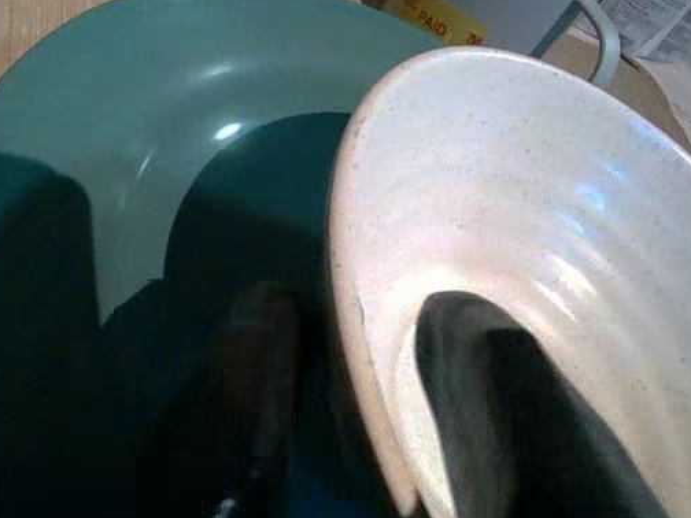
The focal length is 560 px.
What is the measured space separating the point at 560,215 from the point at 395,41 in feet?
0.28

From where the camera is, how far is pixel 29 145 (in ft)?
0.35

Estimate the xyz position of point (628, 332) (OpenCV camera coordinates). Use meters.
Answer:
(0.084, 0.022, 0.170)

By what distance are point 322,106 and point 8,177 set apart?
0.10 metres

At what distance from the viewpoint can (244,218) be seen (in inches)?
5.62

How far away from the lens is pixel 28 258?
0.321 feet

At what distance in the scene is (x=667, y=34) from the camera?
0.44m

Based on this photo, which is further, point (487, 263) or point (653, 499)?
point (487, 263)

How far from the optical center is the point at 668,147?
0.16m

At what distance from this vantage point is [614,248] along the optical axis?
169mm

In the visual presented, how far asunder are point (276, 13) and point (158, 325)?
0.11 meters

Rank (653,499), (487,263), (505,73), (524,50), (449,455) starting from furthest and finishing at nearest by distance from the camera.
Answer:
(524,50)
(487,263)
(505,73)
(449,455)
(653,499)

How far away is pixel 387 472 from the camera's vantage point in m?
0.06

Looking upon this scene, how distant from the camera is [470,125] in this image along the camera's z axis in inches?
5.57

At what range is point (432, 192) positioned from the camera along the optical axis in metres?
0.14

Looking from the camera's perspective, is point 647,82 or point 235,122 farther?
point 647,82

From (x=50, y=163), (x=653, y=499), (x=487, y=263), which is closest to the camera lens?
(x=653, y=499)

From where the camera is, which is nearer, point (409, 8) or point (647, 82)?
point (409, 8)

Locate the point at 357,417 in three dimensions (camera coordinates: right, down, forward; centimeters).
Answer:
(0.1, 1.9, 6.6)

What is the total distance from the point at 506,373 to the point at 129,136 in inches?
3.88

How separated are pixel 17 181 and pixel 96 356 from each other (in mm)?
37

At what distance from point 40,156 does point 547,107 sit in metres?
0.12

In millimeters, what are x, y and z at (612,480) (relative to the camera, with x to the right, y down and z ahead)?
(29, 24, 62)
